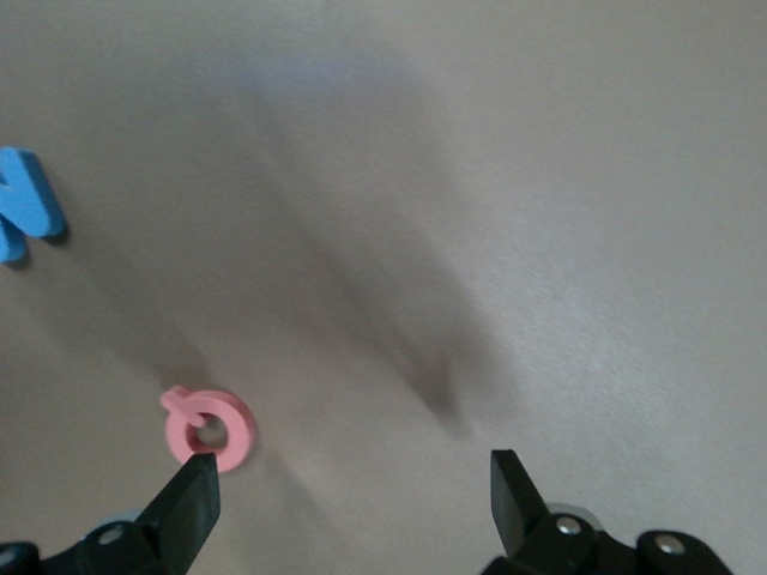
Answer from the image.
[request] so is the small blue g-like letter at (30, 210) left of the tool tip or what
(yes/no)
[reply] yes
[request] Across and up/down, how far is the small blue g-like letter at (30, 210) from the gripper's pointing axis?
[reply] 11.7 cm to the left; 8.7 cm up
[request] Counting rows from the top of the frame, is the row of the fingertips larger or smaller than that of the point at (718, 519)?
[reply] smaller
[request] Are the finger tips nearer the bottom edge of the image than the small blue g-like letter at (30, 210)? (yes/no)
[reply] yes
